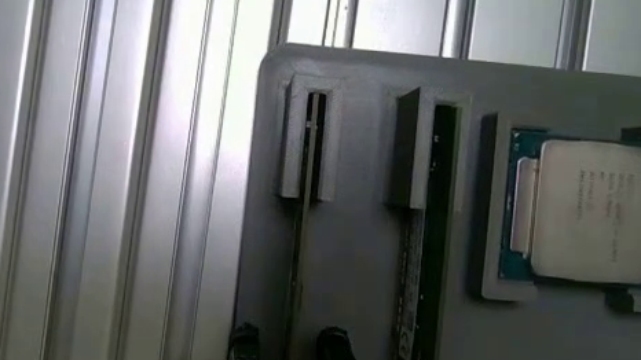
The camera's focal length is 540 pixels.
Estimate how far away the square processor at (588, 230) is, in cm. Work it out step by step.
Real size: about 4.2 cm
Endpoints: (584, 281), (597, 142)
Apparent size = sqrt((597 - 584)^2 + (281 - 142)^2) = 140 px
Depth = focal length * real size / apparent size = 540 * 4.2 / 140 = 16.2 cm
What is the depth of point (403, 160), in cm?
16.2
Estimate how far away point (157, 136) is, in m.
0.181
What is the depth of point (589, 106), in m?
0.175
